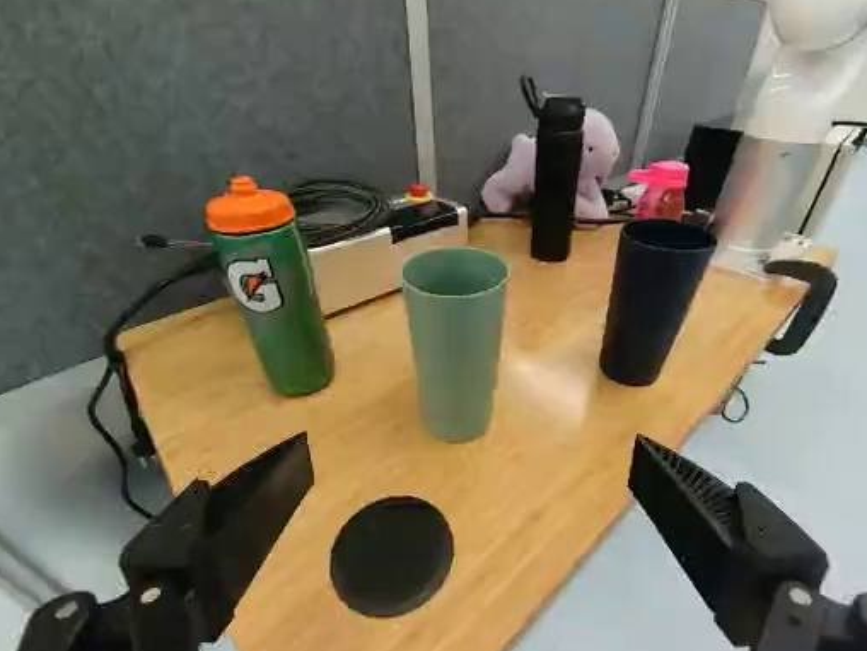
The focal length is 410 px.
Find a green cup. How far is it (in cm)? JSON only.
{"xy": [456, 342], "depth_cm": 31.8}
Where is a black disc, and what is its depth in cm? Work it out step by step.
Location: (389, 557)
Endpoints: (352, 517), (431, 597)
Size in the image = √((431 − 352)² + (597 − 517)²) = 112 px
Physical size ≈ 8.8 cm
Depth = focal length × physical size / size in the image = 410 × 8.8 / 112 = 32.2 cm
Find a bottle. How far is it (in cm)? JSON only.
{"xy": [273, 310], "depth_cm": 37.6}
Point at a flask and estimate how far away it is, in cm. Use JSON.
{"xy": [557, 183], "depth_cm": 64.8}
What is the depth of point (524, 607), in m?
0.281
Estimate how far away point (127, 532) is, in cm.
71.6
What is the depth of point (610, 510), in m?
0.341
